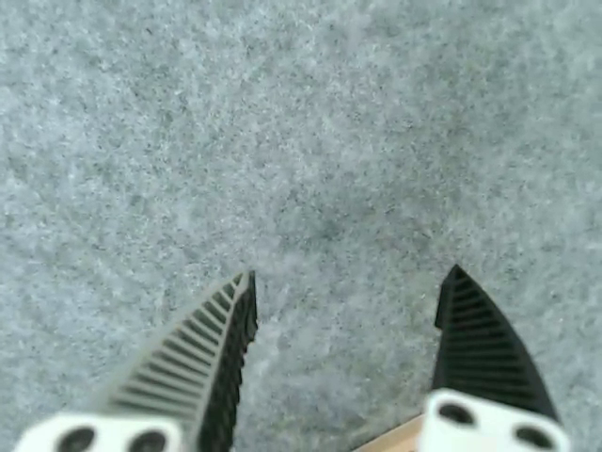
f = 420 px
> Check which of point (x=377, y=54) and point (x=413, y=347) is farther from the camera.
Point (x=413, y=347) is deeper.
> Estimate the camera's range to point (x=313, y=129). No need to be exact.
Point (x=313, y=129) sits about 7 in away.
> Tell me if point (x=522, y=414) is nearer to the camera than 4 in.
yes
